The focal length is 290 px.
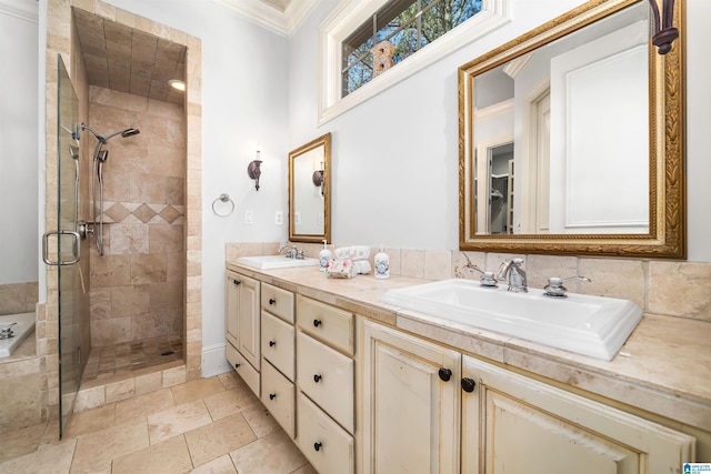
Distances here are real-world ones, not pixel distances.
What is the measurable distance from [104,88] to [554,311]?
3.97 metres

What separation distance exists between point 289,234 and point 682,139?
2401 millimetres

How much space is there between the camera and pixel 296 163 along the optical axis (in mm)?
2545

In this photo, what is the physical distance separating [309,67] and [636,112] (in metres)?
2.24

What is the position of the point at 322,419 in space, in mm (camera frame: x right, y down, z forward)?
(-133, 741, 1182)

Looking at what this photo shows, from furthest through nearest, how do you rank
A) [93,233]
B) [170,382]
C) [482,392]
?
[93,233] > [170,382] > [482,392]

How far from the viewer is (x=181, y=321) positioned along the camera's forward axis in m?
3.20

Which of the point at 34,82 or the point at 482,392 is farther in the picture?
the point at 34,82

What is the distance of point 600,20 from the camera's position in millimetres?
973

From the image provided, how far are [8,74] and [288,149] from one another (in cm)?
219

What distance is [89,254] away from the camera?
270 cm

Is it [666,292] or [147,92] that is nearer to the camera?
[666,292]

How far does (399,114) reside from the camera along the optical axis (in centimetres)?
166

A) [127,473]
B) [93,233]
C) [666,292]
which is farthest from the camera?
[93,233]

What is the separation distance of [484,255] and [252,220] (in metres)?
1.90

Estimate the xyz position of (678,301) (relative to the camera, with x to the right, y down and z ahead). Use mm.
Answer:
(932, 186, 839)

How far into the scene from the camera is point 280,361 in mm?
1493

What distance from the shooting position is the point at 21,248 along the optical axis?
2.35m

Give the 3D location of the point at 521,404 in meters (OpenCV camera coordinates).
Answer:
(0.35, 0.35, 0.61)

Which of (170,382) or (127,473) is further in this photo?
(170,382)

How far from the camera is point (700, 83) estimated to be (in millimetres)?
814

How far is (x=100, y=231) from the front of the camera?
2.72m

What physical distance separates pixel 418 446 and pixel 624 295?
796mm
